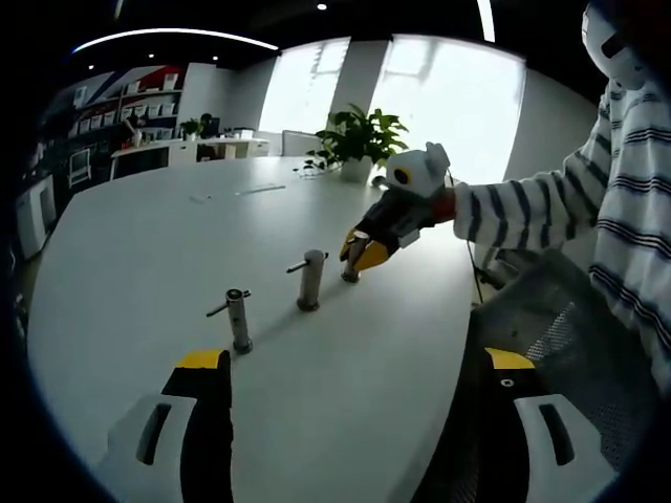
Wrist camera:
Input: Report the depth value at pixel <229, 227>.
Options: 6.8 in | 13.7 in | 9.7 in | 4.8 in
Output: 13.7 in
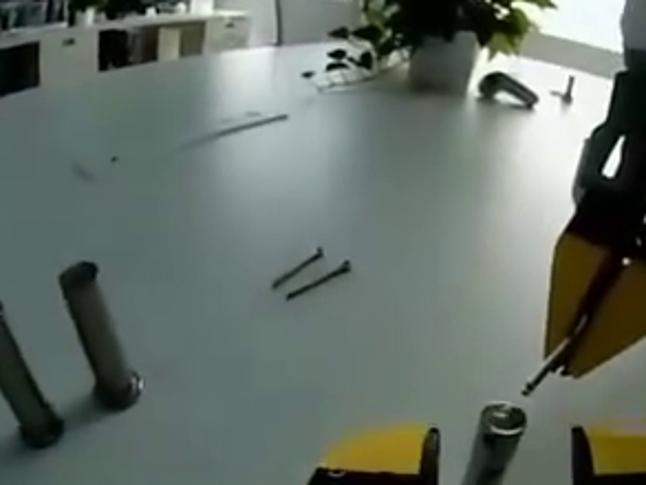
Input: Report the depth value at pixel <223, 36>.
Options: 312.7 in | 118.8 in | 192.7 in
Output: 118.8 in
